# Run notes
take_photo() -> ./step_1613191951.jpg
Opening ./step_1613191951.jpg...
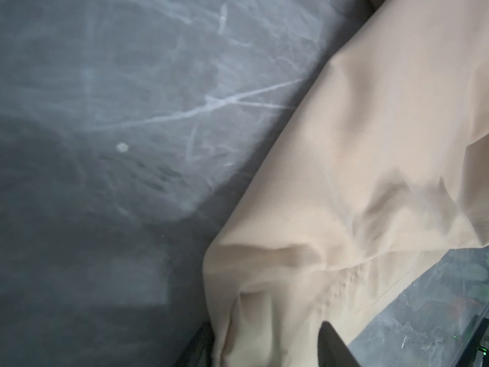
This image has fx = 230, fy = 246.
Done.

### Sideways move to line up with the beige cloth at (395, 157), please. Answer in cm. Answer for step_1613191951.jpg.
8.4 cm to the right

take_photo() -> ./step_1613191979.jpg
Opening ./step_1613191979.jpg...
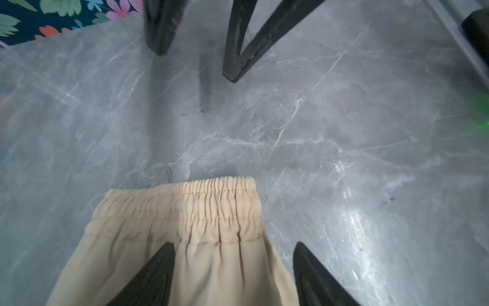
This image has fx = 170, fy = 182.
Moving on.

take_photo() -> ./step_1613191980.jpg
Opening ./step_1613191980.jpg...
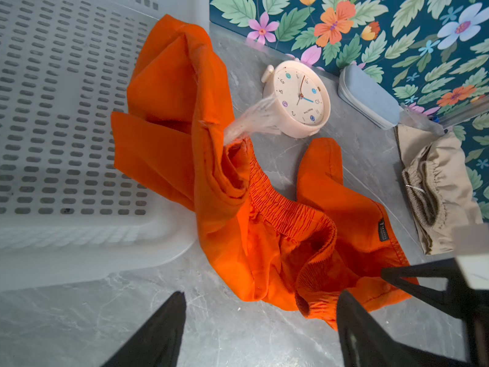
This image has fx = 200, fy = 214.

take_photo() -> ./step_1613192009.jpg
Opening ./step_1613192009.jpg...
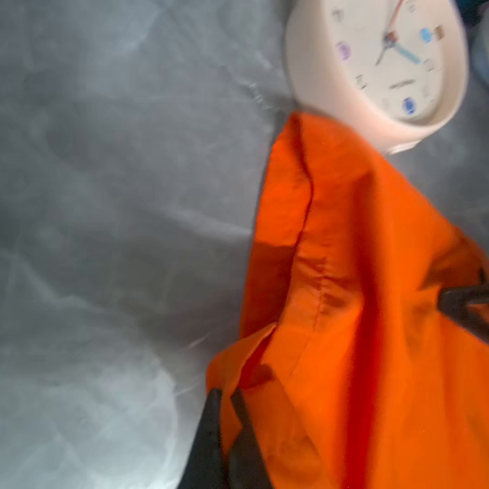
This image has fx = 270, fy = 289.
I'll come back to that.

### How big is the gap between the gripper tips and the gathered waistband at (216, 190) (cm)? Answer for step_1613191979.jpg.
approximately 6.2 cm

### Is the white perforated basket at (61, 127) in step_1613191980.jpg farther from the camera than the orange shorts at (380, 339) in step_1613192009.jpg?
yes

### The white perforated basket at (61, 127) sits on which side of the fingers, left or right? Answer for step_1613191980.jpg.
left

